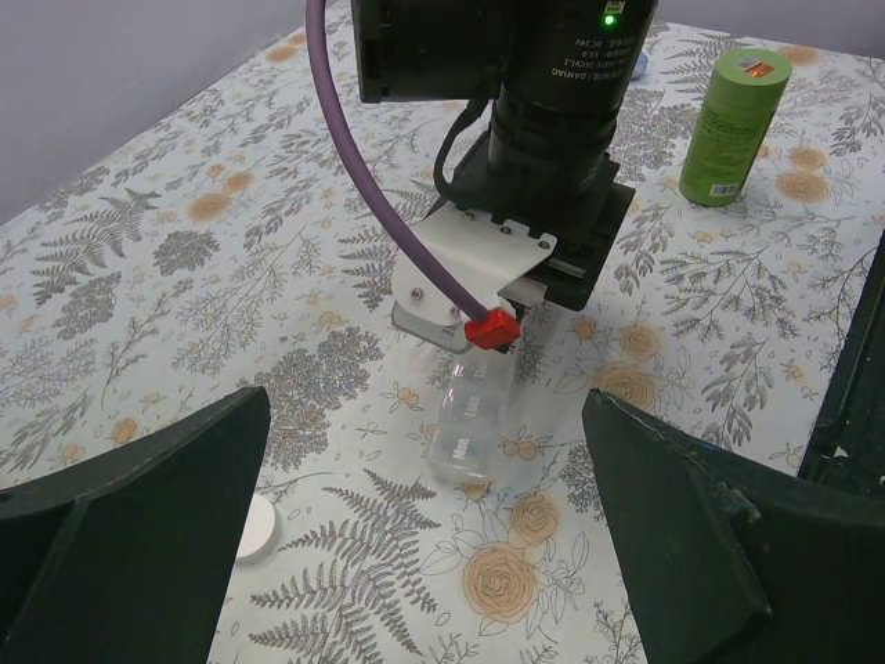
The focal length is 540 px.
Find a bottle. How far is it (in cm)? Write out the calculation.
Pixel: (751, 76)
Opposite edges: (700, 113), (762, 138)
Size in pixels = √((762 - 700)² + (138 - 113)²) = 67 px
True size ≈ 4.7 cm
Distance from the camera = focal length × true size / size in pixels = 540 × 4.7 / 67 = 37.9 cm
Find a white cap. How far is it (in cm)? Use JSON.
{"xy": [259, 531], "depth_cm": 31.9}
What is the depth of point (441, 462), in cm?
31.3
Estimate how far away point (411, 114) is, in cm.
57.5
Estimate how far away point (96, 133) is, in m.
0.600
